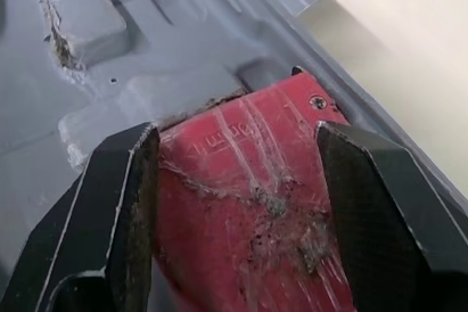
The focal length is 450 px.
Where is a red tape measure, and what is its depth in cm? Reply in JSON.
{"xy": [257, 203], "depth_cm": 9.8}
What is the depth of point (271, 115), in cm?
11.3
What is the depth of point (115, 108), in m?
0.121
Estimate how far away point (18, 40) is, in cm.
14.2
